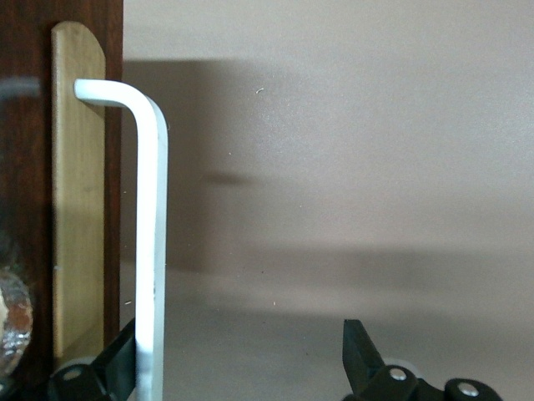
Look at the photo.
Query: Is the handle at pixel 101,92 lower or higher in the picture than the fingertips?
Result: The handle at pixel 101,92 is higher in the picture.
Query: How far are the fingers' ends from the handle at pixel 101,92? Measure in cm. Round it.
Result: About 13 centimeters straight-line.
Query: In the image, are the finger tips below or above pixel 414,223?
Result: In the image, the finger tips are below pixel 414,223.
